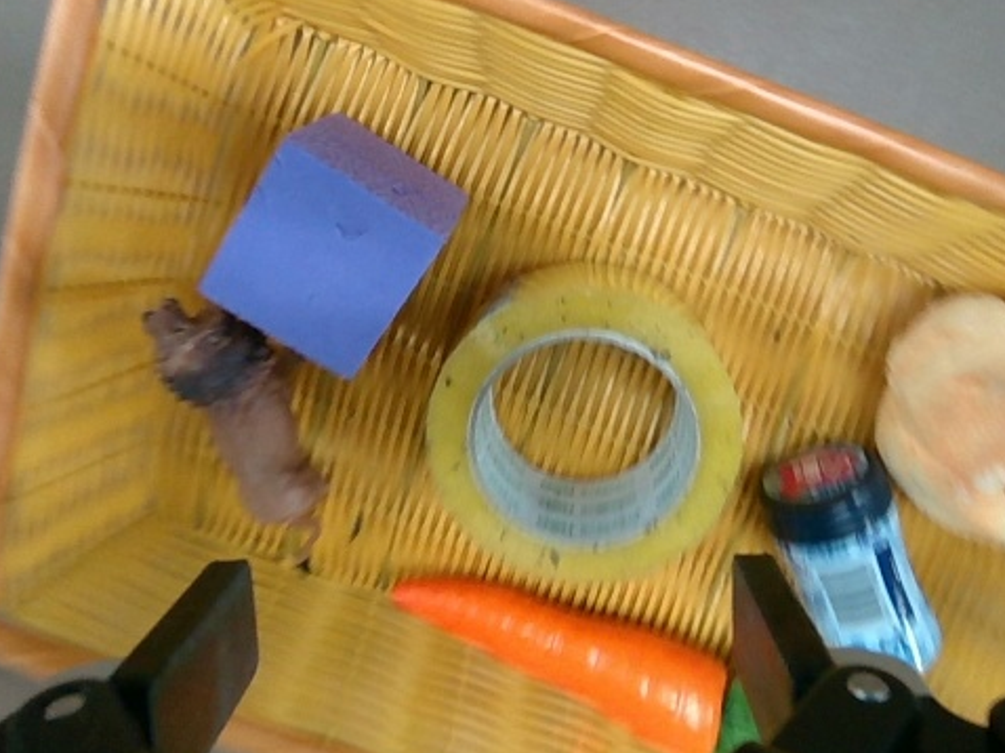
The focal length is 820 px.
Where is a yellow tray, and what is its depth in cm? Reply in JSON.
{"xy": [223, 15], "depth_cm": 28.8}
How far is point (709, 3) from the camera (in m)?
0.305
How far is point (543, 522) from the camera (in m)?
0.302
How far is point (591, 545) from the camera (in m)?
0.294
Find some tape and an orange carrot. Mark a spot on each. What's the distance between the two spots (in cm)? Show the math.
Tape: pixel (598, 526), depth: about 30.3 cm
Orange carrot: pixel (640, 678), depth: about 32.6 cm
Difference in the image plane: about 7.1 cm
Depth difference = 32.6 - 30.3 = 2.3 cm
Straight-line distance = sqrt(difference in the image plane^2 + depth difference^2) = sqrt(7.1^2 + 2.3^2) = 7.5 cm
